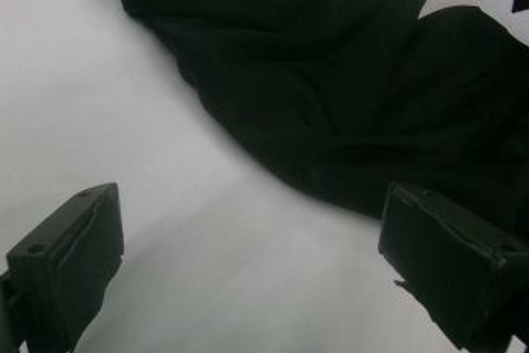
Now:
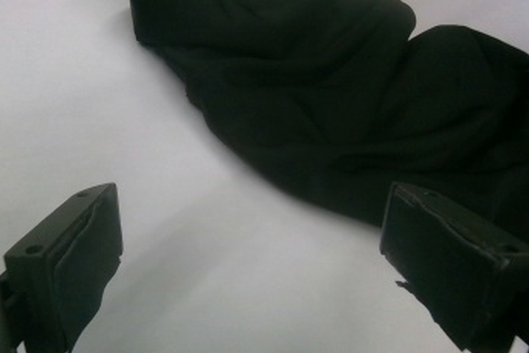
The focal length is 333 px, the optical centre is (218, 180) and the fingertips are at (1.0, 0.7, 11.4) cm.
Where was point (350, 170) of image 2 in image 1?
[354, 157]
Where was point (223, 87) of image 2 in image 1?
[219, 62]
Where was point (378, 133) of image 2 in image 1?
[384, 115]
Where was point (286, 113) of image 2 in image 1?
[287, 92]
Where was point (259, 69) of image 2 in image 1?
[258, 42]
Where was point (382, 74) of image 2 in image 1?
[391, 49]
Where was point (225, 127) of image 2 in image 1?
[221, 106]
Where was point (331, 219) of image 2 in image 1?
[331, 211]
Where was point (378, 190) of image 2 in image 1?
[382, 182]
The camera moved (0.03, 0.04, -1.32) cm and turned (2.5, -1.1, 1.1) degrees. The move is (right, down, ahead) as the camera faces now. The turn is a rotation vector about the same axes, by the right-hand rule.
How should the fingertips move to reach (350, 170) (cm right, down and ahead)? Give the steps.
In image 1: (354, 157)
Lens distortion: small
Without the rotation = (354, 157) rotated by (-2.5, 1.1, -1.1) degrees = (361, 169)
Disparity in x = 361 - 350 = 11 px
Pixels from centre = 361 - 218 = 143 px
Depth = (focal length * move right - pixels from centre * move ahead) / disparity = (333 * 0.03 - 143 * (-1.32)) / 11 = (9.99 - (-188.76)) / 11 = 198.75 / 11 = 18.1 cm
Right of the camera = (x - centre x) * depth / focal length = (350 - 218) * 18.1 / 333 = 7.2 cm
Down from the camera = (y - centre y) * depth / focal length = (170 - 180) * 18.1 / 333 = -0.5 cm
From the fingertips = (right, down, depth) - fingertips = (7.2, -0.5, 18.1) - (1.0, 0.7, 11.4) = (6.2, -1.2, 6.7) cm
Between the fingers? no
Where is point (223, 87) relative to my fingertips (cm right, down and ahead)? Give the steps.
In image 1: (219, 62)
Lens distortion: small
Without the rotation = (219, 62) rotated by (-2.5, 1.1, -1.1) degrees = (223, 78)
Disparity in y = 78 - 87 = -9 px, too small to triangulate
Estimated depth ~ 17.8 cm
Right of the camera = (x - centre x) * depth / focal length = (223 - 218) * 17.8 / 333 = 0.3 cm
Down from the camera = (y - centre y) * depth / focal length = (87 - 180) * 17.8 / 333 = -5.0 cm
From the fingertips = (right, down, depth) - fingertips = (0.3, -5.0, 17.8) - (1.0, 0.7, 11.4) = (-0.7, -5.7, 6.4) cm
Between the fingers? no
